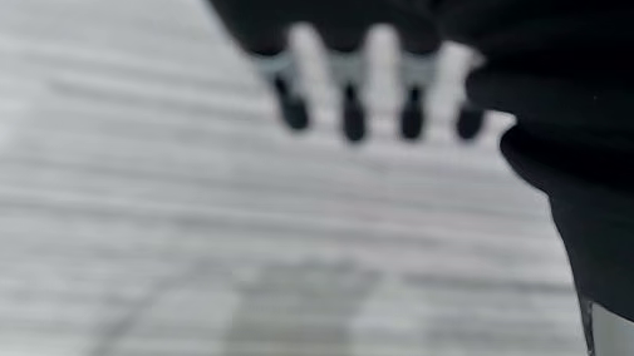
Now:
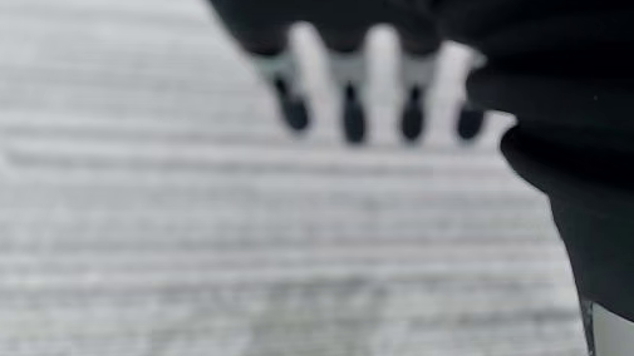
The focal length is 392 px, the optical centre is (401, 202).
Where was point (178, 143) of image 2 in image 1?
[194, 119]
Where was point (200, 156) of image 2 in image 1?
[213, 132]
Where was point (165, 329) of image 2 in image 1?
[167, 287]
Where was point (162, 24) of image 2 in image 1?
out of view
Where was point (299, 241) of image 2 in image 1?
[298, 220]
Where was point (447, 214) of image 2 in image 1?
[440, 210]
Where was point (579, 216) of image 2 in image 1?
on the gripper
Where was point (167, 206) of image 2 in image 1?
[179, 176]
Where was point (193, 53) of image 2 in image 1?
hidden
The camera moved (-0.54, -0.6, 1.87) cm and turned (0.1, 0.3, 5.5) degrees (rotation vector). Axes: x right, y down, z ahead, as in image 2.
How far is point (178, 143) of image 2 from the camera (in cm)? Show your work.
Same point in image 1: (194, 119)
Lens distortion: small
Without the rotation = (194, 119) rotated by (-0.1, -0.3, -5.5) degrees = (184, 140)
Parallax in x = 184 − 178 = 6 px, too small to triangulate
Depth ≈ 33.7 cm
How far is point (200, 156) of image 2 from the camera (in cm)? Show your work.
Same point in image 1: (213, 132)
Lens distortion: small
Without the rotation = (213, 132) rotated by (-0.1, -0.3, -5.5) degrees = (205, 151)
Parallax in x = 205 − 200 = 5 px, too small to triangulate
Depth ≈ 33.1 cm
